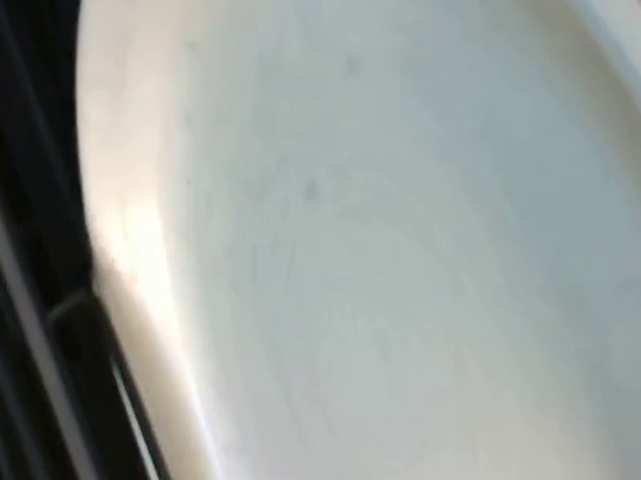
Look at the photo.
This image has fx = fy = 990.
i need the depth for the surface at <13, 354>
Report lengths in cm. around 30.8 centimeters
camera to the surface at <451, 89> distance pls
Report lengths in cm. around 15.9 centimeters
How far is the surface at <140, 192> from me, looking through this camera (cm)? around 24.8 centimeters
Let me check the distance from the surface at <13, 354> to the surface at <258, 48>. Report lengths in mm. around 154 millimeters
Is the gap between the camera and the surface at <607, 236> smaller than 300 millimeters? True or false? true
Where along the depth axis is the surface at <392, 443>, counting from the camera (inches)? around 7.7 inches
